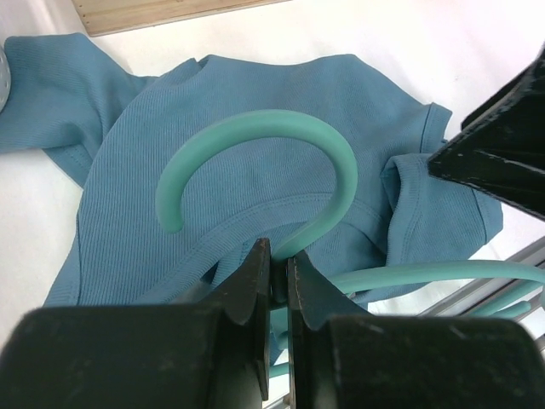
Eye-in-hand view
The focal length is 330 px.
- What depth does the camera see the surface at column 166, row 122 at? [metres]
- About 0.214 metres from the camera.
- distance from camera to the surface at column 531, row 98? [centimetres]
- 13.5 centimetres, roughly.
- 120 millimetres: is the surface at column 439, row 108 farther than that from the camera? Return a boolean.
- true
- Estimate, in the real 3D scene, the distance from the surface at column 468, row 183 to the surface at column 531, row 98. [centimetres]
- Around 5.7 centimetres, point to point.
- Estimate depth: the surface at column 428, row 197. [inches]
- 9.5 inches, roughly.
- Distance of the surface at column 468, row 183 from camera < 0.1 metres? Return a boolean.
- false
